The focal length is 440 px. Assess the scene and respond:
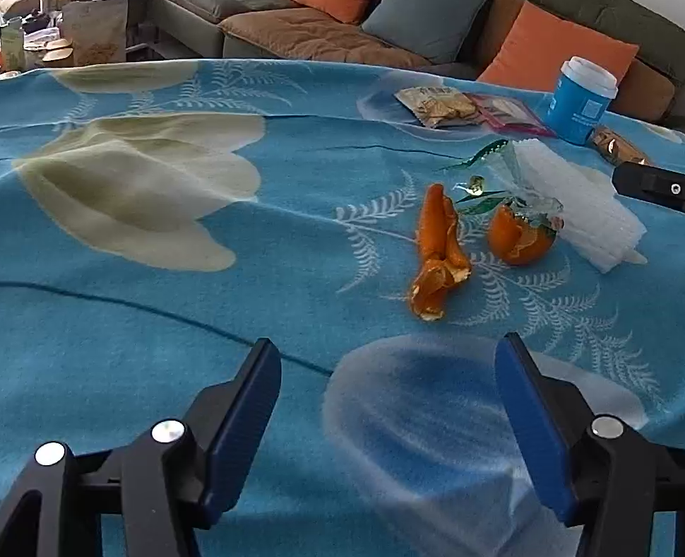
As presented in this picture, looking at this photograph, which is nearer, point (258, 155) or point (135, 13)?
point (258, 155)

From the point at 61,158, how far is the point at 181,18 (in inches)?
71.88

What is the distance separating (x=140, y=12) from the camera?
5.659 ft

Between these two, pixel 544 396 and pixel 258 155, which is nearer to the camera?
pixel 544 396

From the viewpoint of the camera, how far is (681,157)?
1.411 feet

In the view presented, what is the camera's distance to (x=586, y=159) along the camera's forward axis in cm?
33.6

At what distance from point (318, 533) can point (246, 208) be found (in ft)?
0.469

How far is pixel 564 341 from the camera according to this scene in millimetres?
191

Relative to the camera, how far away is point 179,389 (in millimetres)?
142

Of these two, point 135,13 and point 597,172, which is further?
point 135,13

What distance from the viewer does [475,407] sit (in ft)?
0.525

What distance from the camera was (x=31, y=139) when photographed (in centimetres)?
20.9

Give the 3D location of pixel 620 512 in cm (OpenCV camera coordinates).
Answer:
(4.2, 3.9, 5.1)

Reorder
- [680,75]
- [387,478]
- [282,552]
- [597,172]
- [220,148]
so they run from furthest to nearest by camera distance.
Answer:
[680,75] > [597,172] > [220,148] > [387,478] > [282,552]

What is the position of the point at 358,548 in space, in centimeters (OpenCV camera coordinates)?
(0.2, 8.6, 11.7)

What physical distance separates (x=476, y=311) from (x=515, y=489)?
87 mm

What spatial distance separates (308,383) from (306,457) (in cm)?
3.0

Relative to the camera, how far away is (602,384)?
17.6 cm

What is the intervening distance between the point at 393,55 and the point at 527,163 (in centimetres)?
117.7

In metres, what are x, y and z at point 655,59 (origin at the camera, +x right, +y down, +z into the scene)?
(0.978, -0.672, 0.965)

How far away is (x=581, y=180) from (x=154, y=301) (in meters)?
0.278

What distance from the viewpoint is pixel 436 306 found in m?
0.182

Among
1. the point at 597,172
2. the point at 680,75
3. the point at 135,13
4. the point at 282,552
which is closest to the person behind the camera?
the point at 282,552
